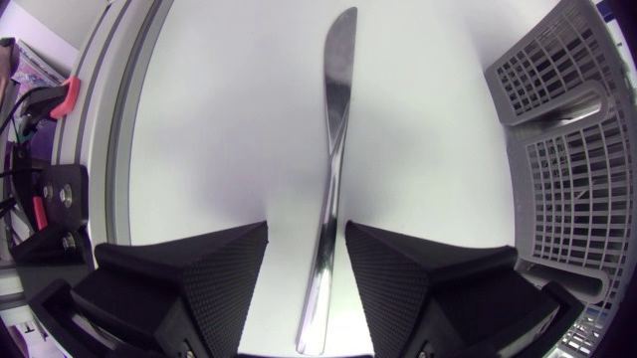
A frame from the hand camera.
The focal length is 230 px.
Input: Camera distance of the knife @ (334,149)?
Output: 4.8 inches
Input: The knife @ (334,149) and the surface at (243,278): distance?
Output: 3.2 inches
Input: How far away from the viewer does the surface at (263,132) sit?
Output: 4.9 inches
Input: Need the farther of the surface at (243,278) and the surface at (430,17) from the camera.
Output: The surface at (430,17)
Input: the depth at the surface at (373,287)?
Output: 3.2 inches
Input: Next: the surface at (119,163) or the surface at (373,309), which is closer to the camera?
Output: The surface at (373,309)
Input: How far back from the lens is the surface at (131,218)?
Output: 4.7 inches
